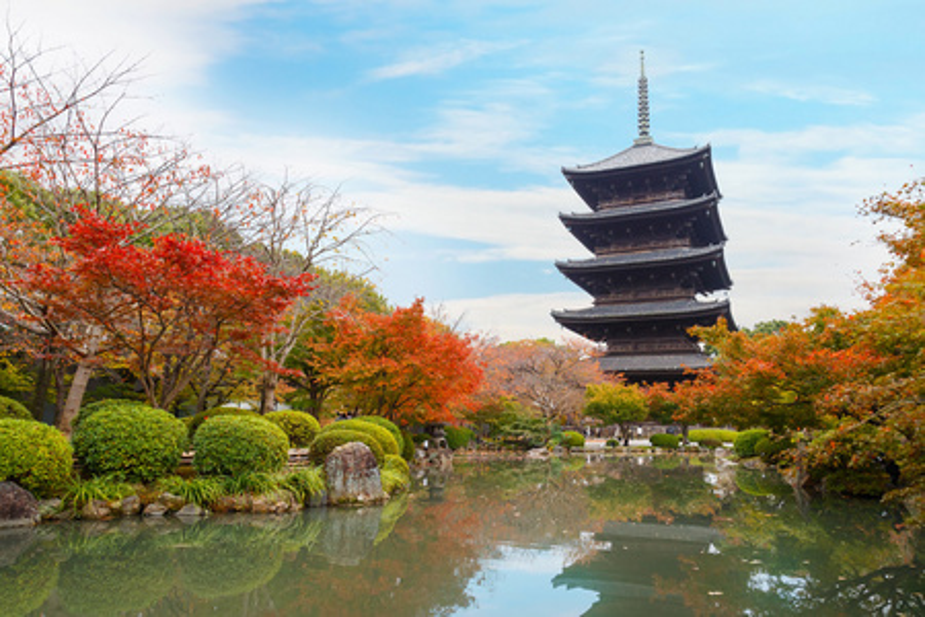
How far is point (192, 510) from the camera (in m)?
8.52
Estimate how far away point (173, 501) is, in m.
8.54
